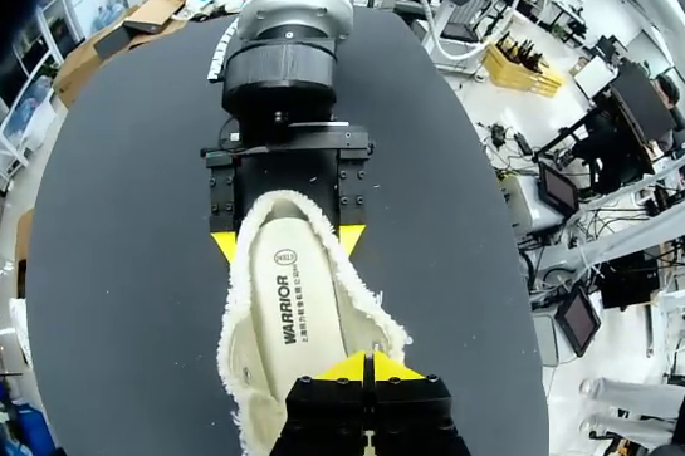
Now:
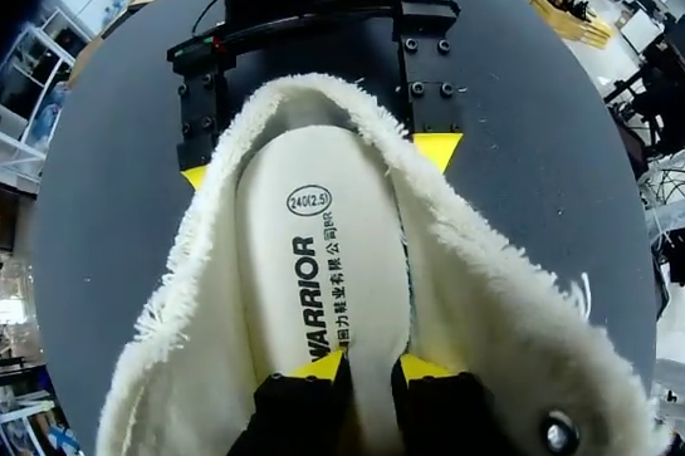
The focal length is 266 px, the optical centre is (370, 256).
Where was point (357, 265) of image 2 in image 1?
[310, 291]
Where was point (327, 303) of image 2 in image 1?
[294, 309]
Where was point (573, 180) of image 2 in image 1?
[448, 242]
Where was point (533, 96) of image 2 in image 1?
[428, 185]
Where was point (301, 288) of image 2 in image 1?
[280, 302]
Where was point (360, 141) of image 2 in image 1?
[312, 230]
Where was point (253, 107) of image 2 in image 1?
[259, 207]
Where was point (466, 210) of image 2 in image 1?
[353, 269]
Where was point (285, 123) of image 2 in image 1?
[274, 215]
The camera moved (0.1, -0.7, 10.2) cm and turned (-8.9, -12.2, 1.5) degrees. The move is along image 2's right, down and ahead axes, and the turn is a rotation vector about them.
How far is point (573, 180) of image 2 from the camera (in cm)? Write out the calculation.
Match in image 1: (448, 242)
Lens distortion: too large to triangulate
Depth ≈ 12.4 cm
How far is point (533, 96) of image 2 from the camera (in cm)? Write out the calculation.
Match in image 1: (428, 185)
Lens distortion: too large to triangulate
Depth ≈ 12.9 cm
